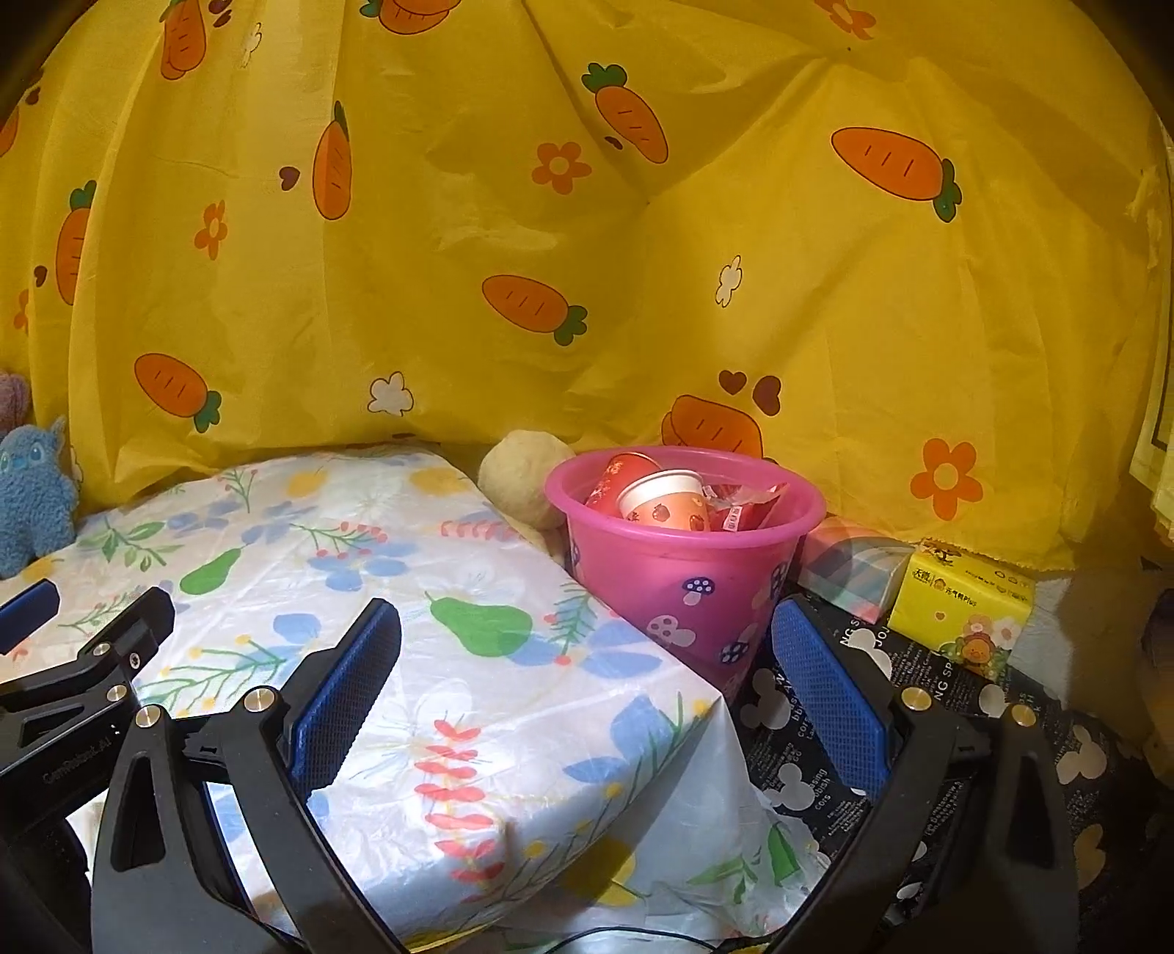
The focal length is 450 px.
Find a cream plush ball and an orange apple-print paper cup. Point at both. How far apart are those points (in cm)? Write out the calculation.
Cream plush ball: at (515, 472), depth ≈ 58.1 cm
Orange apple-print paper cup: at (666, 498), depth ≈ 33.2 cm
Offset across the image ≈ 15.1 cm
Depth offset = 58.1 - 33.2 = 24.9 cm
Straight-line distance = √(offset across the image² + depth offset²) = √(15.1² + 24.9²) = 29.1 cm
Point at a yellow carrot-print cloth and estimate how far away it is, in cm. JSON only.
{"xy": [862, 243], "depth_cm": 36.8}
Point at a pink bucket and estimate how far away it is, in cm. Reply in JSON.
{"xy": [703, 594], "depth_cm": 31.0}
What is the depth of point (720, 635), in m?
0.328
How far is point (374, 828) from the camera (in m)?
0.155
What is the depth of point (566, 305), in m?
0.668
